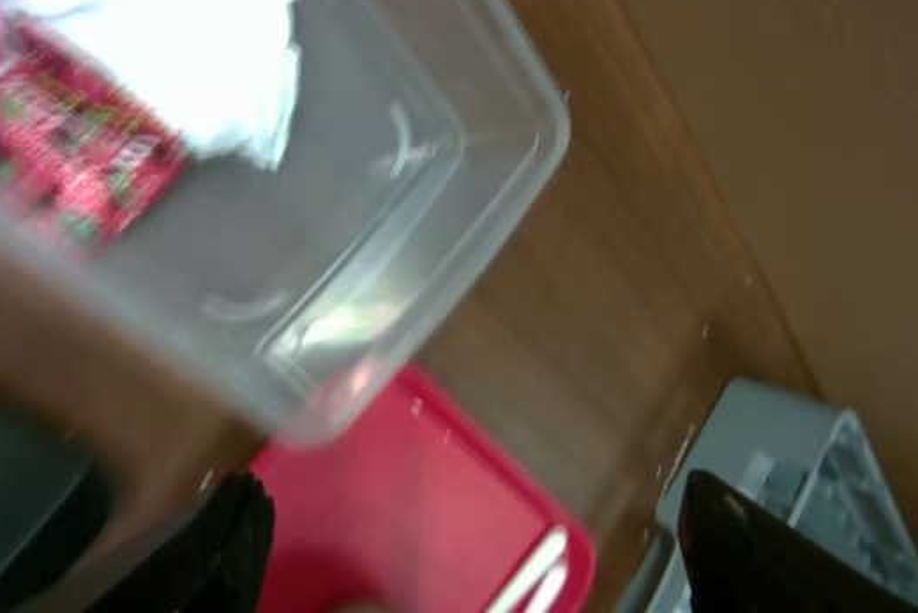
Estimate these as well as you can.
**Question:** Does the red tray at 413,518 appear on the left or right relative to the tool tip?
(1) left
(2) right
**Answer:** (1)

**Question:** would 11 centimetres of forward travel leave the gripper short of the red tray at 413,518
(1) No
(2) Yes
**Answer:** (2)

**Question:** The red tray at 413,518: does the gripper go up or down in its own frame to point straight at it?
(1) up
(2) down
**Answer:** (2)

